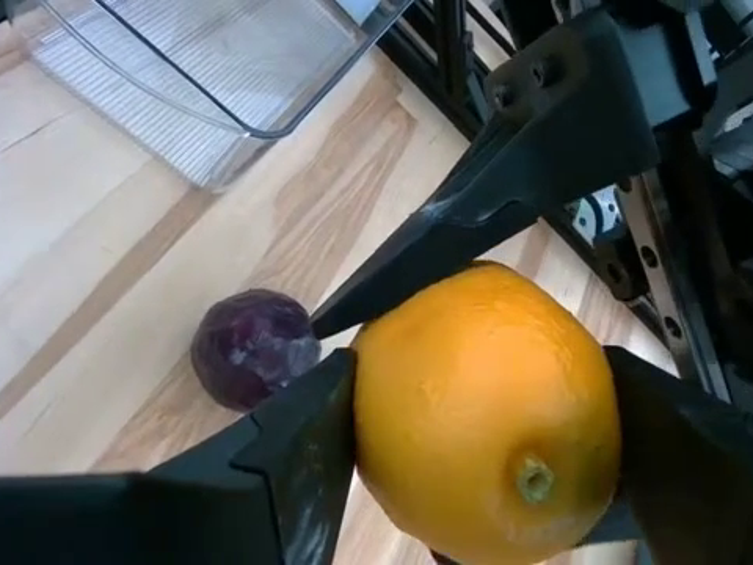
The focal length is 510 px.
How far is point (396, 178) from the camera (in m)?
0.415
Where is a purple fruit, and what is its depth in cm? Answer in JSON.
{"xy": [251, 349], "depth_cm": 25.7}
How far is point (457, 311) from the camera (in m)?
0.092
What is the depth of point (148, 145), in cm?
30.3
